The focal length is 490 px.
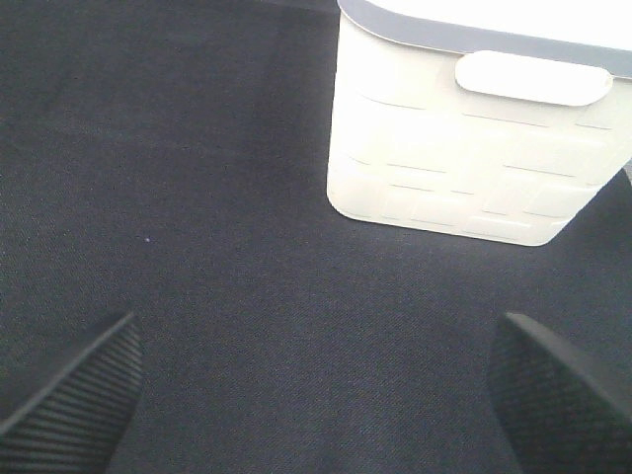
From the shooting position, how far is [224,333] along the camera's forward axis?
37.0 cm

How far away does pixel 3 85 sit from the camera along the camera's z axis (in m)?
0.51

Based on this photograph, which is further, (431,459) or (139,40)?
(139,40)

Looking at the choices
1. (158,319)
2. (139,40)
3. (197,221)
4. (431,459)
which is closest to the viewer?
(431,459)

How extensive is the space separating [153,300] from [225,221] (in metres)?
0.09

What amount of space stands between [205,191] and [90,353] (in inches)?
14.51

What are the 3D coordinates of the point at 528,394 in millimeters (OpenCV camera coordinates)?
(42, 35, 100)

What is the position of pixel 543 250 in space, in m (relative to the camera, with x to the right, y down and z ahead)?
(0.205, 0.027, 0.450)

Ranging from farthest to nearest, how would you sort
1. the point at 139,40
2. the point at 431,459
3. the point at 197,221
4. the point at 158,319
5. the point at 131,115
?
the point at 139,40 > the point at 131,115 > the point at 197,221 > the point at 158,319 > the point at 431,459

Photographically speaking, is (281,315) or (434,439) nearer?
(434,439)

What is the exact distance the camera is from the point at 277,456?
1.056 feet

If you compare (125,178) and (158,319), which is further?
(125,178)

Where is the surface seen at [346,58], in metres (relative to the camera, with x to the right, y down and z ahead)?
(0.020, -0.107, 0.330)

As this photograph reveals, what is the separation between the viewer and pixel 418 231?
0.45m

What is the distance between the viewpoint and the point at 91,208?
1.404ft

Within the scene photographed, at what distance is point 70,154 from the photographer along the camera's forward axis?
1.523ft

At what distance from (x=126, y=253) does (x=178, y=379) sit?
0.12 m

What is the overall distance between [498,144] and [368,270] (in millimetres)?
146

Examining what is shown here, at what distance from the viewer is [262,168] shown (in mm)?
479

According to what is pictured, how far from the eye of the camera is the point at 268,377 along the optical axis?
0.35 meters

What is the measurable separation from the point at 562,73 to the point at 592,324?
0.22 meters

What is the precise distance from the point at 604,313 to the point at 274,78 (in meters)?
0.40

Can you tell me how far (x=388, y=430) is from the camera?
1.111 feet
